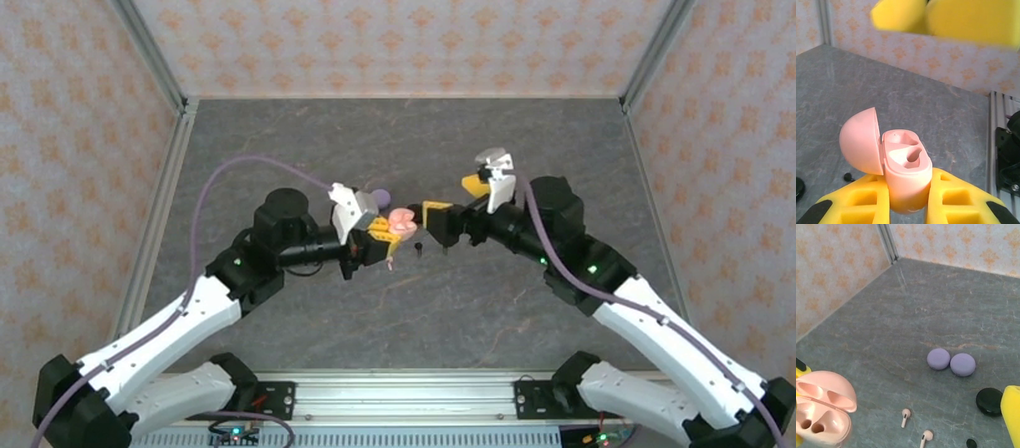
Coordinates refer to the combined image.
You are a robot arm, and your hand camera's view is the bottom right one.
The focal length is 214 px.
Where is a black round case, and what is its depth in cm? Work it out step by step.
Position in the image: (988, 401)
Edge pixels: (987, 415), (989, 387)
Size in the image = √((989 − 987)² + (415 − 387)²) = 28 px
Real size ≈ 4.6 cm
Distance from the camera = focal length × real size / size in the image = 214 × 4.6 / 28 = 35.2 cm
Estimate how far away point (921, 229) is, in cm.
75.4
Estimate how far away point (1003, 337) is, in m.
0.46
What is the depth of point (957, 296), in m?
0.61
